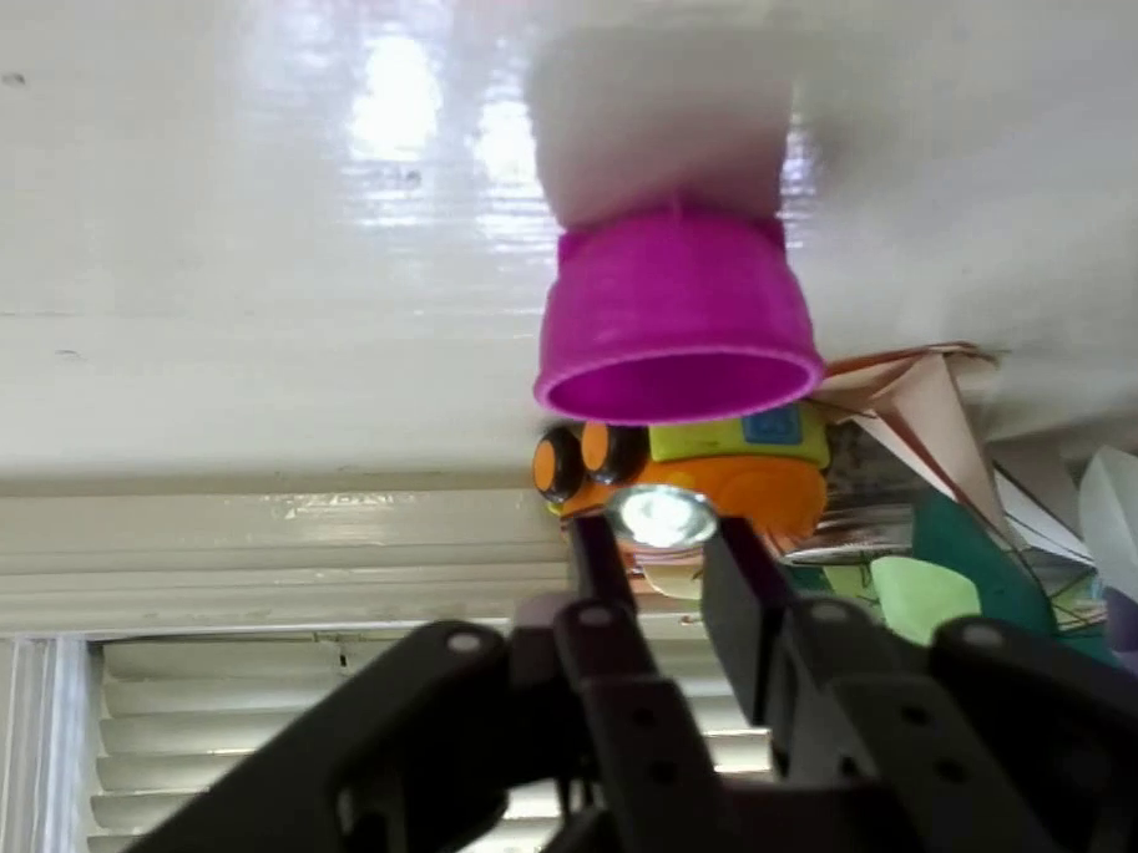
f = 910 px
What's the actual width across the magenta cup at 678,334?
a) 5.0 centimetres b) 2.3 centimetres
a)

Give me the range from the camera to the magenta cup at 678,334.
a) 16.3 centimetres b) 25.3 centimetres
a)

